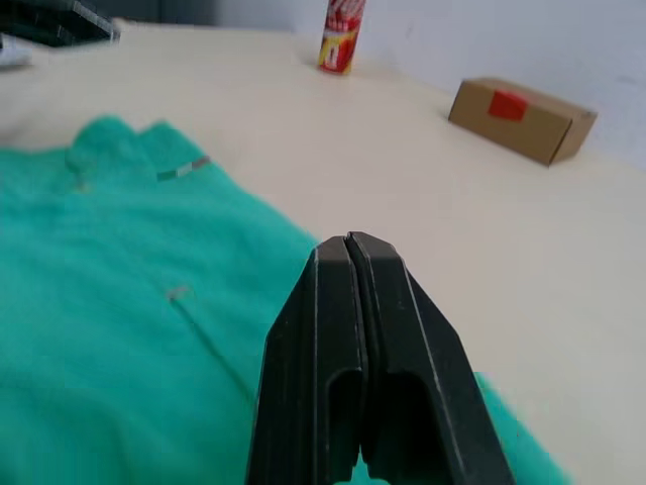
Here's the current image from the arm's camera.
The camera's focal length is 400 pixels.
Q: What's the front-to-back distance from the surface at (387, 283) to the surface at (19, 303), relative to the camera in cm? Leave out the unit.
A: 10.3
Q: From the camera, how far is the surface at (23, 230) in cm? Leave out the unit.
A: 21.0
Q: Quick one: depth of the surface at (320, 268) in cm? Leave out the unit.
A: 7.2
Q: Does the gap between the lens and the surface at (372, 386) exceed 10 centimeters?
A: No
